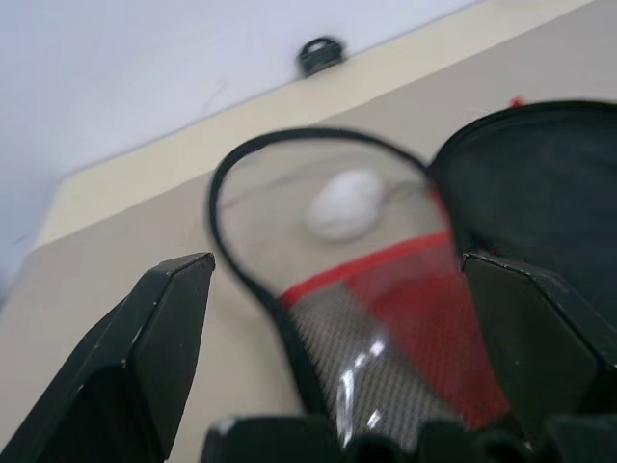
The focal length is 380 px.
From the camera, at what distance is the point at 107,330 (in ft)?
0.204

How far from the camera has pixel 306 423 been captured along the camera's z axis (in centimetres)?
4.8

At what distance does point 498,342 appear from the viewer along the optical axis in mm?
85

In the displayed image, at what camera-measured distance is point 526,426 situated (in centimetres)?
7.4

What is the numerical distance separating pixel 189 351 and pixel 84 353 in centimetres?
2.4

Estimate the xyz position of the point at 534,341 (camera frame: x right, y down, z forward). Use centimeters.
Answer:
(4.3, 2.0, 7.2)

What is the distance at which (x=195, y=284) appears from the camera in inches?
3.41

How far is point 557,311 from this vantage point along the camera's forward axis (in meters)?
0.067

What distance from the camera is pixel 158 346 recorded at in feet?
0.213

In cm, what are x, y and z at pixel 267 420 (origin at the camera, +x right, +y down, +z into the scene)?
(-0.5, 2.3, 4.8)

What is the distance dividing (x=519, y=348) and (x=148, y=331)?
7.1 cm

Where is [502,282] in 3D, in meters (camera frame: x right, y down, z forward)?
(0.043, 0.010, 0.084)

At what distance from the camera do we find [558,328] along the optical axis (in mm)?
66

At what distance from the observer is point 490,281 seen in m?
0.090
